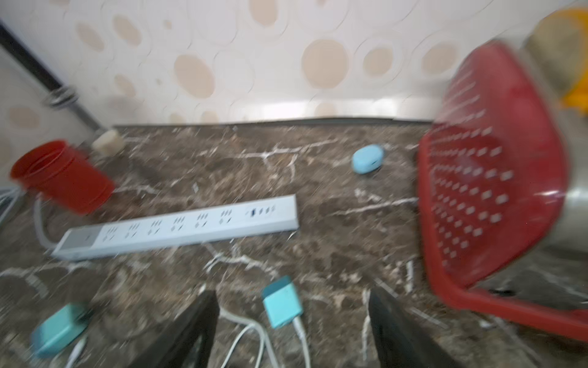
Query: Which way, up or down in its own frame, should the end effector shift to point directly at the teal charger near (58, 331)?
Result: Down
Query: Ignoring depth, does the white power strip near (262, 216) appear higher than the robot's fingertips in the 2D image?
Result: Yes
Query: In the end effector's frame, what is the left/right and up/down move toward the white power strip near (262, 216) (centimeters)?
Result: Left: 5.2 cm and down: 10.4 cm
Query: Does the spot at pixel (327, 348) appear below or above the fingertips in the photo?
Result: Below
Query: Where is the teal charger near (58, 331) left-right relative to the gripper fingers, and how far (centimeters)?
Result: Left: 32.3 cm
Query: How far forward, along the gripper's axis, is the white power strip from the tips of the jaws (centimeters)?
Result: Approximately 20.9 cm
